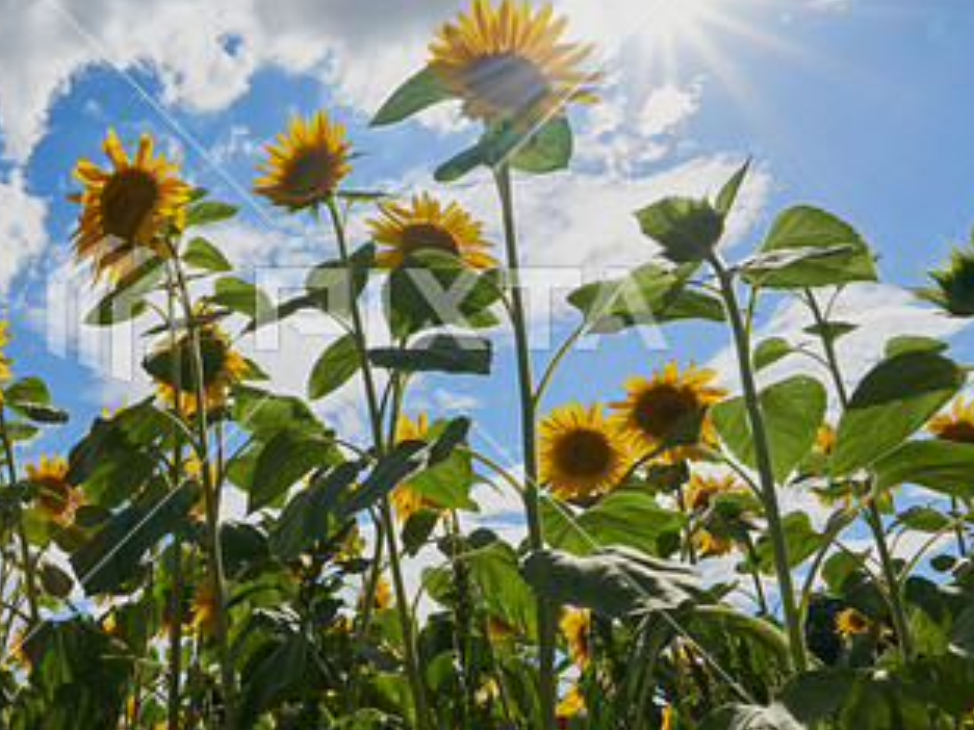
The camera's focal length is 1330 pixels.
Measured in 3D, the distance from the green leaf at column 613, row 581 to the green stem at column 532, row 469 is 0.36 m.
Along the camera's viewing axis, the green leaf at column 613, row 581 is 1.38 m out.
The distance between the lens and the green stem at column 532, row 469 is 1.73 m.
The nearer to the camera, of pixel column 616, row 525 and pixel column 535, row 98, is pixel column 616, row 525.
